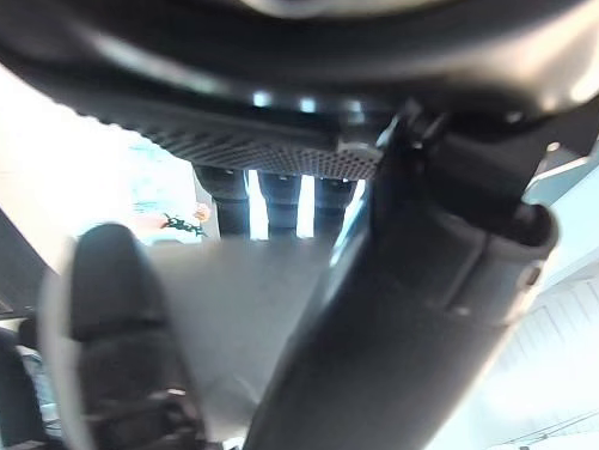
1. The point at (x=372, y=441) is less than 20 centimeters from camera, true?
Yep
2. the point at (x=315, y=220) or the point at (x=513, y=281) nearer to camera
The point at (x=513, y=281) is the nearer one.
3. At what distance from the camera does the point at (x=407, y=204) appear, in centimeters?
Estimated at 5.3 centimeters.
